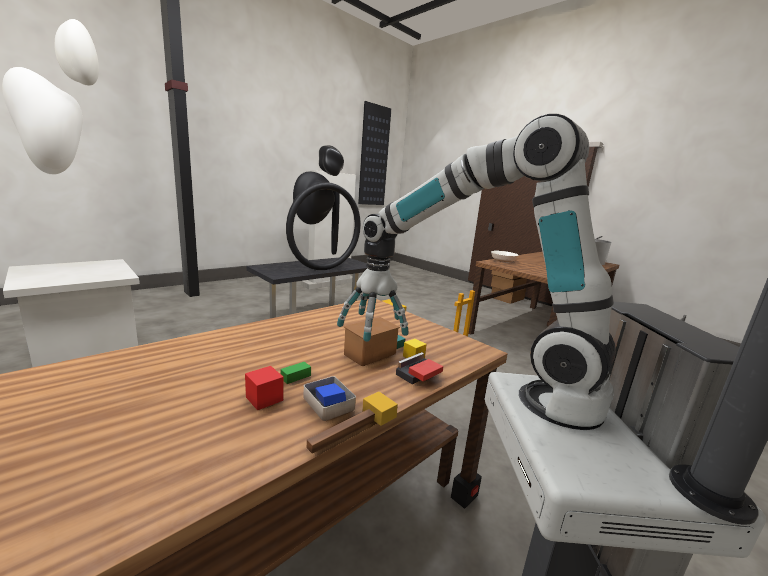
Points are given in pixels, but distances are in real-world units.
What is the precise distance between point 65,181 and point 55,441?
430.5 cm

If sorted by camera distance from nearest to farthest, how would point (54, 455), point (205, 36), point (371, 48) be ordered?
point (54, 455)
point (205, 36)
point (371, 48)

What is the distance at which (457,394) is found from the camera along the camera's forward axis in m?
2.804

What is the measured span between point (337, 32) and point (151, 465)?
6552 mm

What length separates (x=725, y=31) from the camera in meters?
3.726

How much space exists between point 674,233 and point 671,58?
203.4cm

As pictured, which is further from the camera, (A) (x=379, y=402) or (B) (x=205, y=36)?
(B) (x=205, y=36)

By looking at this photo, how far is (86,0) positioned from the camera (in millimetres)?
3628

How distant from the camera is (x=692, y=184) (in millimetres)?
4077

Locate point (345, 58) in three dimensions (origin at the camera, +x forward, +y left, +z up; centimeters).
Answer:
(578.9, 64.1, 382.3)

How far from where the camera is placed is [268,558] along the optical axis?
1117 millimetres

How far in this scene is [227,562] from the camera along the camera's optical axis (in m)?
1.096

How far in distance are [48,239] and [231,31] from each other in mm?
3404

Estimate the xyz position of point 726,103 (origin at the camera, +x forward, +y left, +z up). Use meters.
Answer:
(3.791, -3.737, 2.013)

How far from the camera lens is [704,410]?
499 millimetres

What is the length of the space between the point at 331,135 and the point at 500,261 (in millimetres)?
3800

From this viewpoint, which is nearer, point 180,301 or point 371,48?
point 180,301

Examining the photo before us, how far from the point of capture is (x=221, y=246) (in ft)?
17.052

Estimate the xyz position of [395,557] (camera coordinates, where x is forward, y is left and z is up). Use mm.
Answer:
(1527, -51, -1184)

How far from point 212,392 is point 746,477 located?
4.140ft

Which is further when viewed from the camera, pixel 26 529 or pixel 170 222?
pixel 170 222

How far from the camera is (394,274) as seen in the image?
6.525m

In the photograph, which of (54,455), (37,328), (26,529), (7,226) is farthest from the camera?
(7,226)
